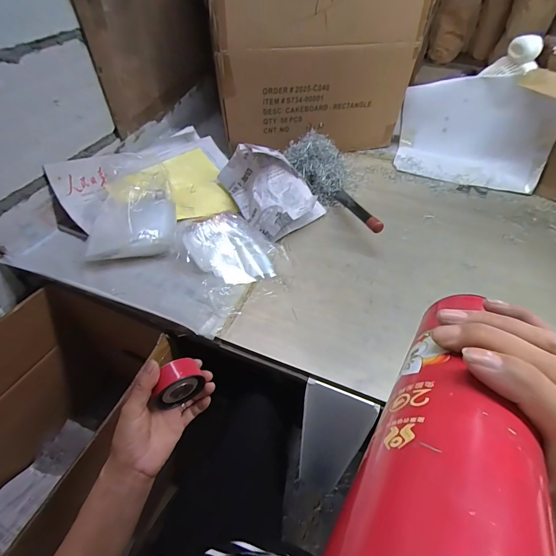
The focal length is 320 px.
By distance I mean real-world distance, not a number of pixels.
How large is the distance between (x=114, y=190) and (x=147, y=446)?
656mm

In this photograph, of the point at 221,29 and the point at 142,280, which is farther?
the point at 221,29

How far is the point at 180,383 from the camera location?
1.233 ft

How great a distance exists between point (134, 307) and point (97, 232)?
0.770 ft

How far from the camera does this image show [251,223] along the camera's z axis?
782mm

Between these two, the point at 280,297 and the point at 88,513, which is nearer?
the point at 88,513

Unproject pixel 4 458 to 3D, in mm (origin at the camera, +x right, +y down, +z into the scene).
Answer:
(-603, 399, 700)

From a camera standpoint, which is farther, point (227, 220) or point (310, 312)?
point (227, 220)

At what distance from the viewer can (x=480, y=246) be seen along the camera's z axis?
0.743 metres

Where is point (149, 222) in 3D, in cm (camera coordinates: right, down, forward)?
(-29.1, -12.6, 71.8)

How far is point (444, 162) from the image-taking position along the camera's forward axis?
1014 millimetres

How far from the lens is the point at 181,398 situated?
1.302ft

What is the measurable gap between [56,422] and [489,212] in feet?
4.038

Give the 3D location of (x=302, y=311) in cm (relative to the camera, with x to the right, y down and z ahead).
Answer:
(4.9, 6.5, 61.8)

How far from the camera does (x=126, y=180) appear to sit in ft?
2.683

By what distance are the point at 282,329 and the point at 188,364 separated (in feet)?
0.761

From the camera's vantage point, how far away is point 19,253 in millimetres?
683

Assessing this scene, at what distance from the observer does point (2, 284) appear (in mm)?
658

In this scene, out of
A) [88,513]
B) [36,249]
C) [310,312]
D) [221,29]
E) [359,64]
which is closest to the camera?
[88,513]

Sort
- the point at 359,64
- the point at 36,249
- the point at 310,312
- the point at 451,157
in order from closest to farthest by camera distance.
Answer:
the point at 310,312 < the point at 36,249 < the point at 359,64 < the point at 451,157

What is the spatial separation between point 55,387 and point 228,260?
523 millimetres

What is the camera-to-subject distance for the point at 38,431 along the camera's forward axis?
75.1 cm

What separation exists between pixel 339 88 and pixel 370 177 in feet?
0.894
